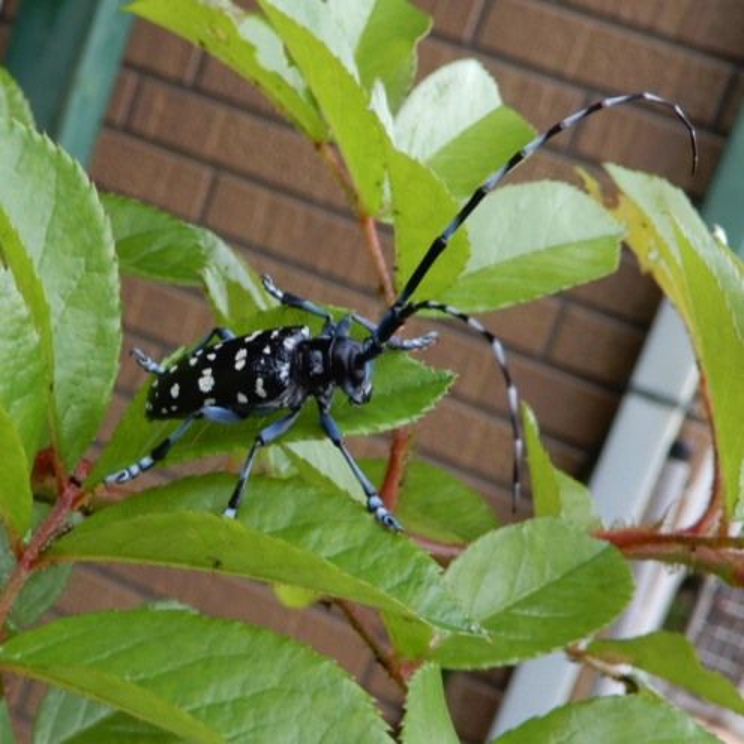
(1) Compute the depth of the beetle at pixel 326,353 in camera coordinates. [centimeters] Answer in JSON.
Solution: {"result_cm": 24}
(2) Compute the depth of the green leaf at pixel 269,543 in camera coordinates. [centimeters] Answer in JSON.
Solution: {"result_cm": 17}
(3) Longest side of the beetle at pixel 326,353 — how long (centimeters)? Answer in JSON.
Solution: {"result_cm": 9}
